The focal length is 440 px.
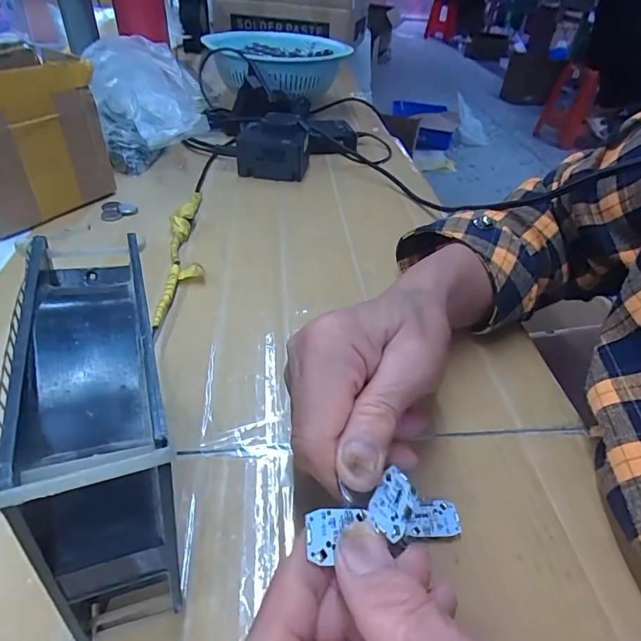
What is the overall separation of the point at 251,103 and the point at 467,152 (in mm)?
2409

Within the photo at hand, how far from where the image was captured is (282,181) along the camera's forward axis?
20.19 inches

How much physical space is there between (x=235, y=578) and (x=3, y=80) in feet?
1.26

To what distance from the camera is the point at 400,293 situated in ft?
0.76

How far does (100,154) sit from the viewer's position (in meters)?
0.44

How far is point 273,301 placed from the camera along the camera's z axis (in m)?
0.34

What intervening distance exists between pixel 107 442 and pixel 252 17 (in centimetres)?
121.3

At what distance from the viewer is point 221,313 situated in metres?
0.33

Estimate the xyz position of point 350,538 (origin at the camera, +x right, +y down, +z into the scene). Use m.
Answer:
(0.010, 0.075, 0.152)

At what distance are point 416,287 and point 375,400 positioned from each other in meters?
0.08

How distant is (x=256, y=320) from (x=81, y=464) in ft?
0.71

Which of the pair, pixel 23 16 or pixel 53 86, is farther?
pixel 23 16

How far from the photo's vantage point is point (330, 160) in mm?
570

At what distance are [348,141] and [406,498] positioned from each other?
0.53 m

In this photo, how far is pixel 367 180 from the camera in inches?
20.91

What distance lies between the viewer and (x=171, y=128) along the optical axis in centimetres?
48.5

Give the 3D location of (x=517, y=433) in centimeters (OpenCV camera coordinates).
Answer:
(12.0, 6.9, 26.7)

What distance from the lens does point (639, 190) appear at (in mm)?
275

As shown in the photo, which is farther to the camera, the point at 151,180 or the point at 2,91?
the point at 151,180

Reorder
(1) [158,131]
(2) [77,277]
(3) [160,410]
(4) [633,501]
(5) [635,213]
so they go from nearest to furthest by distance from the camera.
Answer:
(3) [160,410] < (2) [77,277] < (4) [633,501] < (5) [635,213] < (1) [158,131]

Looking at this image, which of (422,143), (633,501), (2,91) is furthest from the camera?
(422,143)

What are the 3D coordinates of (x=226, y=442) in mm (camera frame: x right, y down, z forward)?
(-54, 70, 250)

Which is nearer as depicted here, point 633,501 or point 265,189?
point 633,501
